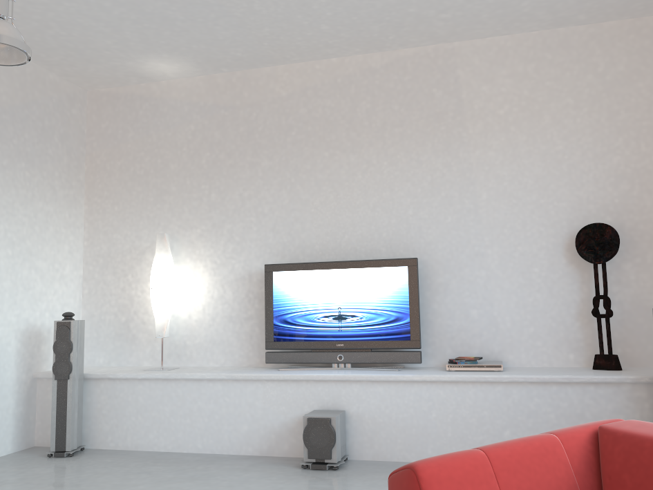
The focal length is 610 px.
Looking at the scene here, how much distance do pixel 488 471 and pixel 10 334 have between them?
4684 mm

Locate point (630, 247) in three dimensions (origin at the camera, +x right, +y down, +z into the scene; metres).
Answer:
(2.44, 0.02, 4.90)

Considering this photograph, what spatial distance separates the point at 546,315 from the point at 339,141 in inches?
92.9

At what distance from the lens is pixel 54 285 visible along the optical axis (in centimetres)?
584

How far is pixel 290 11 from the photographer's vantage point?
15.9ft

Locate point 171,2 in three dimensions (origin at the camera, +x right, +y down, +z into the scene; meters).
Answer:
(-1.18, -1.85, 4.65)

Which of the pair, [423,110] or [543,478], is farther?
[423,110]

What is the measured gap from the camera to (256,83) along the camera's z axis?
593 centimetres

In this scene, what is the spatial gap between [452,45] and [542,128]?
3.61ft

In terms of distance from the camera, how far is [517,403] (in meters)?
4.45

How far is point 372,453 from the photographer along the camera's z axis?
4.70m

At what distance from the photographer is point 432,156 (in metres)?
5.40

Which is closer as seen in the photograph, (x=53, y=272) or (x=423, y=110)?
(x=423, y=110)

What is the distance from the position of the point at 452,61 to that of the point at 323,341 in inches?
107

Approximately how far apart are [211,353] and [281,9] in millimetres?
3124

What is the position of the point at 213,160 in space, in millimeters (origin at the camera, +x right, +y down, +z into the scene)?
(-1105, -823, 5976)

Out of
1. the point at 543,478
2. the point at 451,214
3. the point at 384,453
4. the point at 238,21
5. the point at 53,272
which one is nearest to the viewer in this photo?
the point at 543,478

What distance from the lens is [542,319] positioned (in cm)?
503

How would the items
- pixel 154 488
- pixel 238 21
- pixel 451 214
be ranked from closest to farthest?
pixel 154 488 < pixel 238 21 < pixel 451 214

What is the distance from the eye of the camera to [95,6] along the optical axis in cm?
469

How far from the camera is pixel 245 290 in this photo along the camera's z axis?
5751 mm

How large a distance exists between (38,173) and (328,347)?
3.14m
